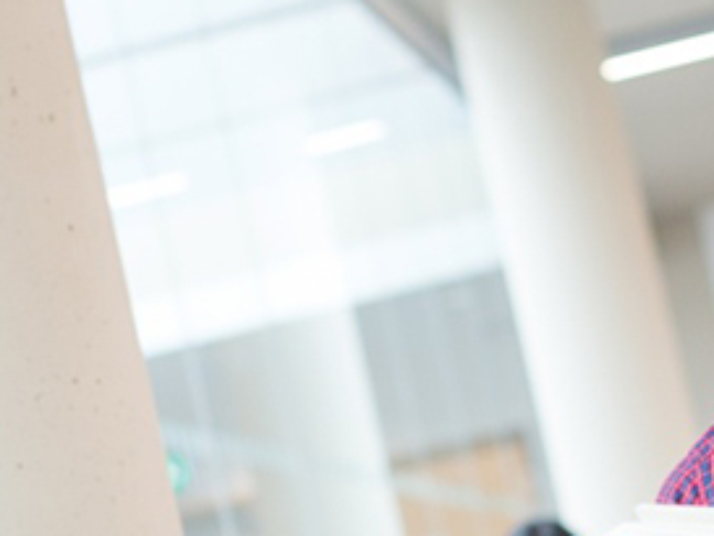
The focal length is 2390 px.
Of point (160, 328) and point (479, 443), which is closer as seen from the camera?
point (160, 328)

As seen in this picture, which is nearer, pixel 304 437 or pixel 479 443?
pixel 304 437

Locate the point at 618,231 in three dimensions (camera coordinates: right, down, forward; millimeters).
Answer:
(862, -121, 7887)

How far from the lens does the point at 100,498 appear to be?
97.4 inches

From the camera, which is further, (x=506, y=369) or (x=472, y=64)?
(x=506, y=369)

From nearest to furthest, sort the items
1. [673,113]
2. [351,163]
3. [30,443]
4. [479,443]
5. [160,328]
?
[30,443]
[160,328]
[351,163]
[479,443]
[673,113]

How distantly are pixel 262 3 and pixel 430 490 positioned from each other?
182 centimetres

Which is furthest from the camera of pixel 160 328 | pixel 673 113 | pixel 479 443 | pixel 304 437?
pixel 673 113

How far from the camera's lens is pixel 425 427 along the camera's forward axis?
8068 mm

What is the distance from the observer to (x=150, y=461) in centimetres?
258

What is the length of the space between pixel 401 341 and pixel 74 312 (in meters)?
5.33

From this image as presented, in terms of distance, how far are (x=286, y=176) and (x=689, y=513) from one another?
461cm

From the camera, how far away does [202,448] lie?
4.93m

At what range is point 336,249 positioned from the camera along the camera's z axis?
6801 millimetres

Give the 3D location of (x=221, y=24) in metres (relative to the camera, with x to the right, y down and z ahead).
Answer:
(-0.35, -0.62, 6.12)

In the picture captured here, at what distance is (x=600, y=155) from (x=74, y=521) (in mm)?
5640

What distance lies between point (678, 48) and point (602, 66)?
2.22 m

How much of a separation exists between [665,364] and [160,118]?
308 centimetres

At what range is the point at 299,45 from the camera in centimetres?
705

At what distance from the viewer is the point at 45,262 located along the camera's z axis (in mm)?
2485

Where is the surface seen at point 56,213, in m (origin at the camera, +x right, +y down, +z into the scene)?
(-0.32, -0.06, 2.52)

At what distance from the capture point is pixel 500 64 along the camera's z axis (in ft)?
26.0

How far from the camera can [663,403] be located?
7.71 meters
